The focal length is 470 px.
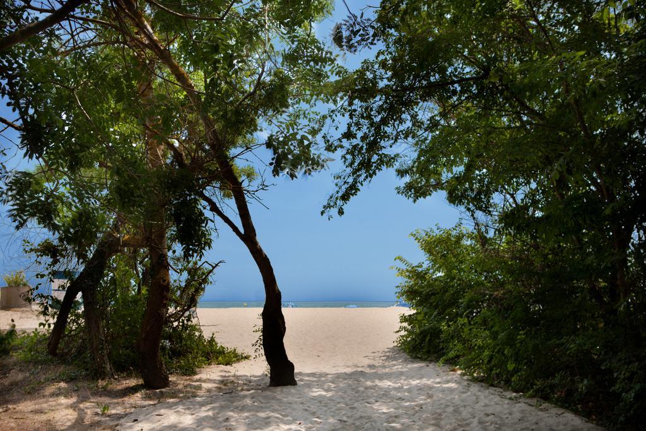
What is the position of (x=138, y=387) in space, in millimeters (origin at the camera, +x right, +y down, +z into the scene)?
(-2708, 2527, 6871)

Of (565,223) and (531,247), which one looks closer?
(565,223)

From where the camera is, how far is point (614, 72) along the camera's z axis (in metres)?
3.52

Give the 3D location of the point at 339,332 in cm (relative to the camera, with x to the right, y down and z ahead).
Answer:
(47, 344, 1371)

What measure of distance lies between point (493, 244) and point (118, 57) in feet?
19.1

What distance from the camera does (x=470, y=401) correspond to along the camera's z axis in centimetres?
610

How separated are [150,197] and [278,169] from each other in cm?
136

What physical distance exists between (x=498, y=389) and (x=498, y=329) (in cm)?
236

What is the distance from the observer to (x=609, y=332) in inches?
166

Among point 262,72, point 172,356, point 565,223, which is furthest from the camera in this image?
point 172,356

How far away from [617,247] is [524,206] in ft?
2.75

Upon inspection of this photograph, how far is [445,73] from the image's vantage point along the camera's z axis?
18.1 ft

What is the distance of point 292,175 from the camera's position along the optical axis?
4.63 meters

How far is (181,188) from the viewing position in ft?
17.3

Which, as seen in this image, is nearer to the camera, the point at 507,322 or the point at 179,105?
the point at 507,322

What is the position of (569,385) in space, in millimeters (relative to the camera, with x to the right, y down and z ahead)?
(2878, 1978, 5457)

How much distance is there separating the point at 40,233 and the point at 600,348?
5919mm

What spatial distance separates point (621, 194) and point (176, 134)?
5.14m

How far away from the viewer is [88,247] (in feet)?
20.2

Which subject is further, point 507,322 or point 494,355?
point 494,355

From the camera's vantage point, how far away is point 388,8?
226 inches

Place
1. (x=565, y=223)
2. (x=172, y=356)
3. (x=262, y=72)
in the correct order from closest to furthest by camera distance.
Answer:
(x=565, y=223) < (x=262, y=72) < (x=172, y=356)

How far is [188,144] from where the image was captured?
7004 millimetres
